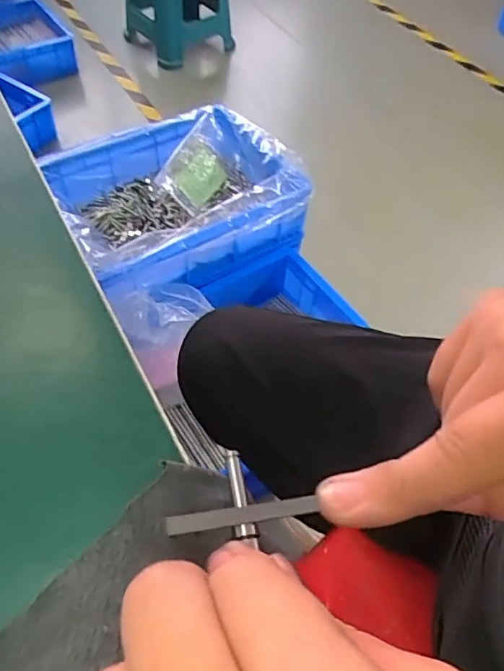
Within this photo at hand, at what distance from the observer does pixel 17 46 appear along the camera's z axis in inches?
51.45

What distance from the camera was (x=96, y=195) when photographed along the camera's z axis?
3.085 feet

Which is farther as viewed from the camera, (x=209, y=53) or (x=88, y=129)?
(x=209, y=53)

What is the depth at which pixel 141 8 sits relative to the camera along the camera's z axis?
4.593 feet

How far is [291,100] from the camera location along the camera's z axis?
68.27 inches

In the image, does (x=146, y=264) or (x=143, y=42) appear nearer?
(x=146, y=264)

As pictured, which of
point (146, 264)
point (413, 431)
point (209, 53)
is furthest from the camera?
point (209, 53)

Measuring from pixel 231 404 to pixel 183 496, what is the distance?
30.2 centimetres

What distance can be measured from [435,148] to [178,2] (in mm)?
843

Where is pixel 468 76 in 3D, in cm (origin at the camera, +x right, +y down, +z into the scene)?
(64.9, -77.7, 160.1)

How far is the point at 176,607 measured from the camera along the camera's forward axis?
10.3 centimetres

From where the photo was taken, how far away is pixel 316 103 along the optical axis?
5.597ft

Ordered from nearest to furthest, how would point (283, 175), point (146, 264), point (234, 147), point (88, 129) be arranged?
point (146, 264), point (283, 175), point (234, 147), point (88, 129)

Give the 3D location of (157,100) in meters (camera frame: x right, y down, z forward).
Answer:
(-0.272, -0.678, 1.544)

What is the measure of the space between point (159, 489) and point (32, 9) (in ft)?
5.348

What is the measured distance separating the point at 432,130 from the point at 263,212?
1.040m

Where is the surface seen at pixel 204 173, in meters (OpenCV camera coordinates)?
(-0.082, -0.282, 0.929)

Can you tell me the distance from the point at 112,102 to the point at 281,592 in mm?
1523

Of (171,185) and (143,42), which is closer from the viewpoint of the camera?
(171,185)

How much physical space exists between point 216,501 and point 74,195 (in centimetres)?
85.4

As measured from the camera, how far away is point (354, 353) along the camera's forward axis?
1.447 ft

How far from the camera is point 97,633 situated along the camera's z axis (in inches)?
5.57

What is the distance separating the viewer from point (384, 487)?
0.151m
